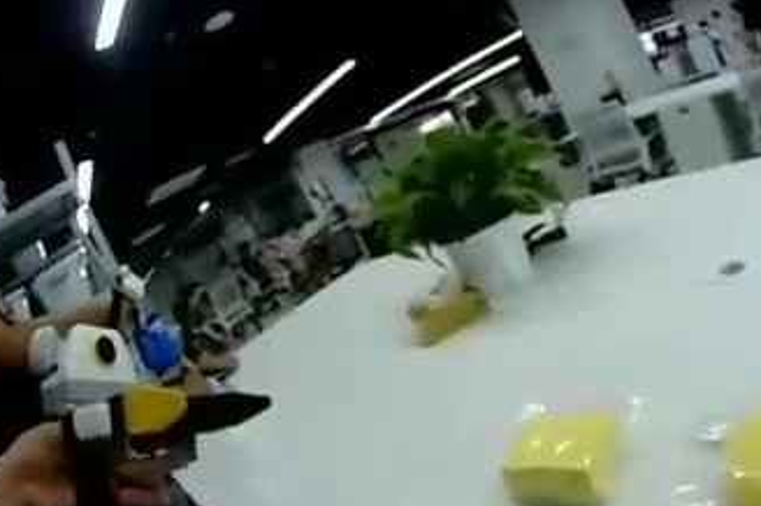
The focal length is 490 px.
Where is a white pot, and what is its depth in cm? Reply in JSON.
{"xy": [490, 261], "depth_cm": 87.3}
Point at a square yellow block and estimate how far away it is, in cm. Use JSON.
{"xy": [564, 456], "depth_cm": 37.3}
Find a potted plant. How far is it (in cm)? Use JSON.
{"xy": [455, 200], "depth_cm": 75.9}
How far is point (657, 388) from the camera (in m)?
0.452
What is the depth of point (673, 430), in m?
0.390
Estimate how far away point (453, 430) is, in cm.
56.7
